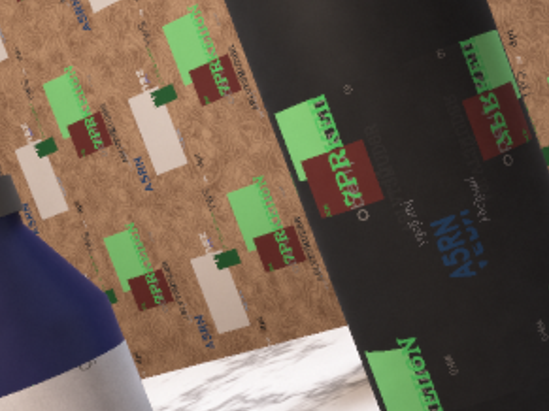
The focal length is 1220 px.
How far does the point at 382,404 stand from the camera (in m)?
0.438

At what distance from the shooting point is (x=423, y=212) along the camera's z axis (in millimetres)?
403

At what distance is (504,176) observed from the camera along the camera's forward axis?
1.338 ft

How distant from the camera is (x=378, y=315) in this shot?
419mm

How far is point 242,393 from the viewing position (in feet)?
2.634

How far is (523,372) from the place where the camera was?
0.405 metres

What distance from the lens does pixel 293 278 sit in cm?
116.5

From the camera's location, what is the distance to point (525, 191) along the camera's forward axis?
41.2cm
